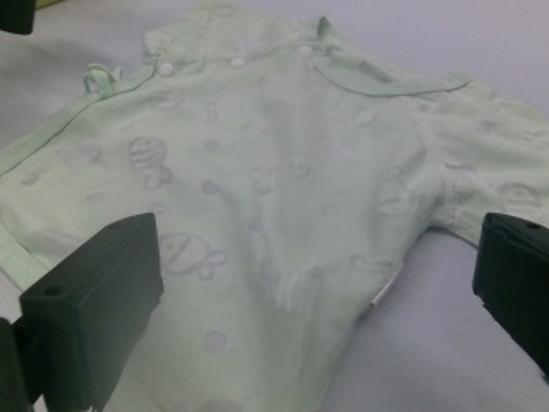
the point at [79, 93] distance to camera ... 250 millimetres
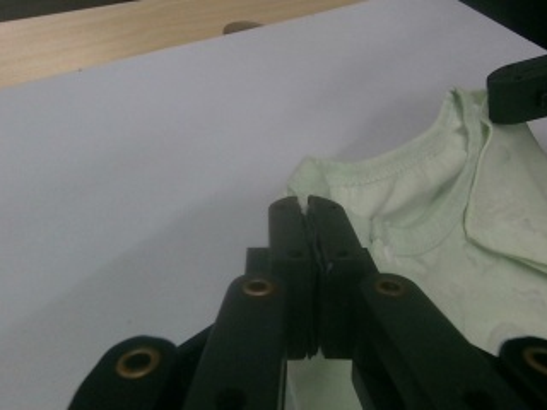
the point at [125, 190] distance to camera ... 167 millimetres
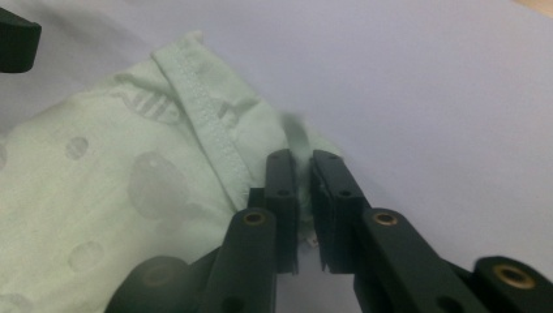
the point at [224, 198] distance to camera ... 88 millimetres
